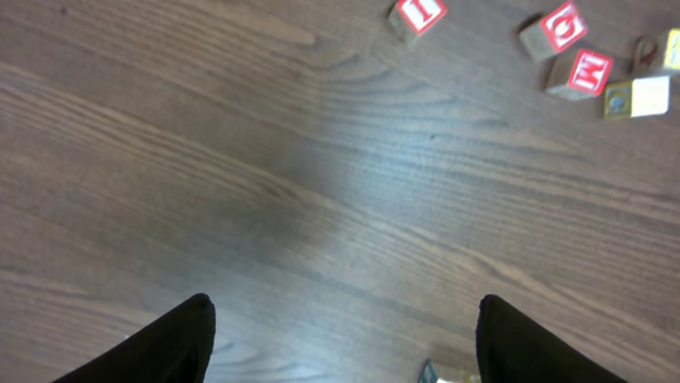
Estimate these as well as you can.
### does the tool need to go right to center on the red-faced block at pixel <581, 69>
Yes.

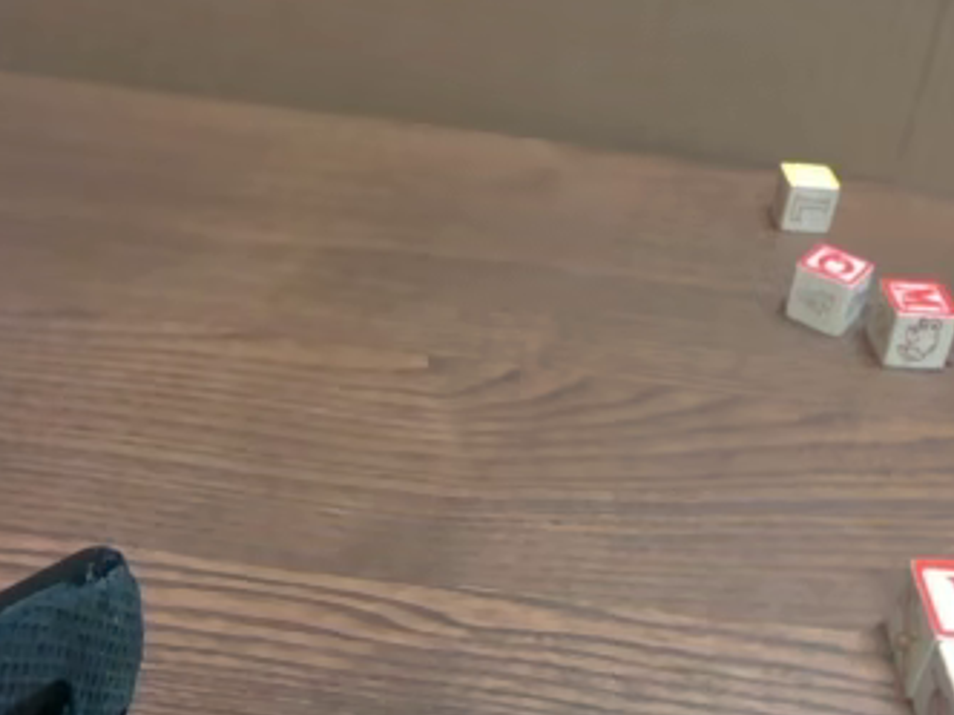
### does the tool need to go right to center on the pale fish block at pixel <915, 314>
Yes.

